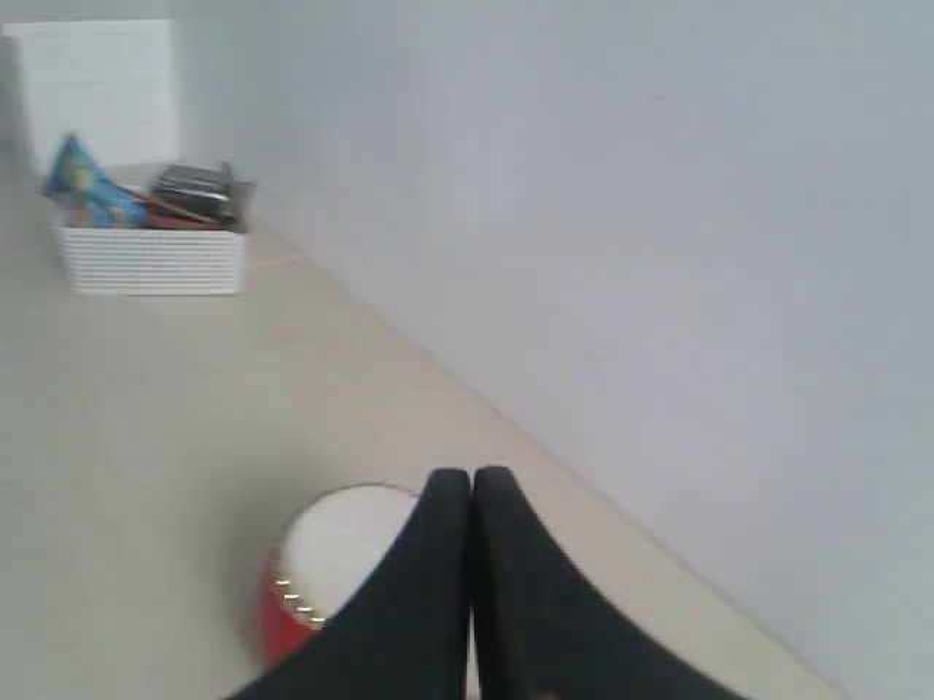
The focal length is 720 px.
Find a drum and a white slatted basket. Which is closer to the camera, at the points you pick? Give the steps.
Drum: pixel (327, 569), depth ≈ 44.8 cm
White slatted basket: pixel (149, 261), depth ≈ 87.8 cm
Compare the depths: 44.8 < 87.8
Closer: drum
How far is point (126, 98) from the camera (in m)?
1.131
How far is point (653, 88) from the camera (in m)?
0.499
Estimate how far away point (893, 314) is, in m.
0.418
